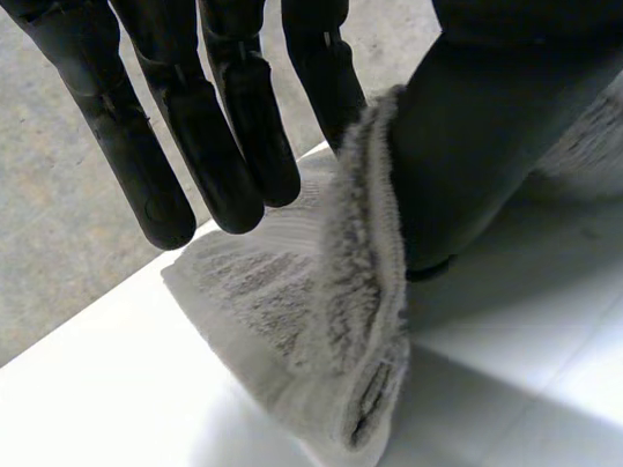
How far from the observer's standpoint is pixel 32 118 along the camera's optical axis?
0.52 meters

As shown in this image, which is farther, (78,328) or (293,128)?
(293,128)

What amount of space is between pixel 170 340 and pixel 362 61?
1.735 ft

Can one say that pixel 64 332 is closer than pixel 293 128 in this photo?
Yes

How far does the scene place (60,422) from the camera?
1.095ft

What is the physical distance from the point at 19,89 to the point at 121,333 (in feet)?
1.03

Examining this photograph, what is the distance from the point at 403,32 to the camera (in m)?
0.74

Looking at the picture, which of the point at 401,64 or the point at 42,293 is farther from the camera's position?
the point at 401,64

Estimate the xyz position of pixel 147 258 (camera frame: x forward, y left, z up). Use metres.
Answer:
(0.584, 0.213, -0.032)

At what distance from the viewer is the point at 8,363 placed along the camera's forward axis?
0.50 m

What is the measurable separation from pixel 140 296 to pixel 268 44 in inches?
15.30

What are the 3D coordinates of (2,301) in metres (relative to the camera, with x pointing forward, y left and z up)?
(0.516, 0.360, -0.079)

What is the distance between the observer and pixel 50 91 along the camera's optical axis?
52.6 cm

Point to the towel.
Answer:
[312,328]

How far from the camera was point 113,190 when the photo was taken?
56.2 cm

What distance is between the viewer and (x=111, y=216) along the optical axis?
1.847ft

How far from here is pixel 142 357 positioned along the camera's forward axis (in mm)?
371

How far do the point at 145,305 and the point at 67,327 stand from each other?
0.13 metres
